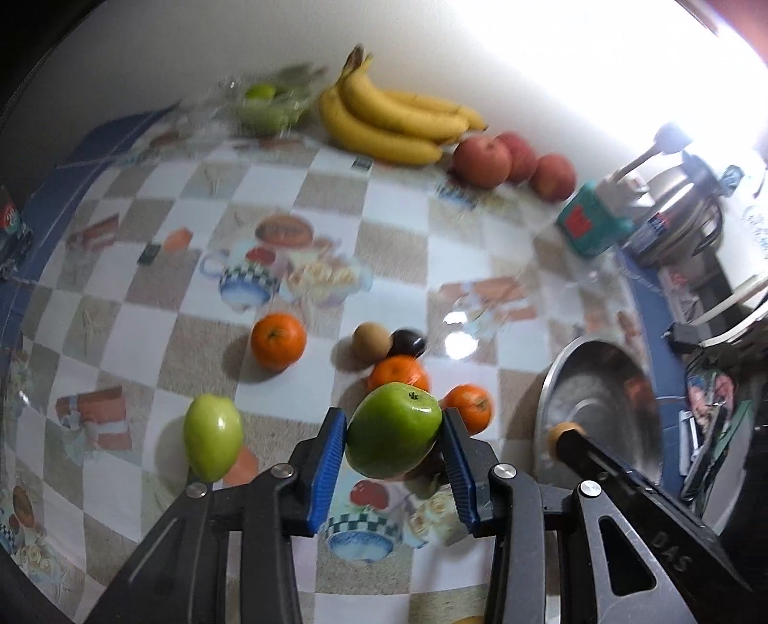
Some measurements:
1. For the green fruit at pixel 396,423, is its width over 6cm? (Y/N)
N
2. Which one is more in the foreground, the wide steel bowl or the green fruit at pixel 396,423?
Closer: the green fruit
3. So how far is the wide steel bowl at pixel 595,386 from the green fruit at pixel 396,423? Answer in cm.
27.7cm
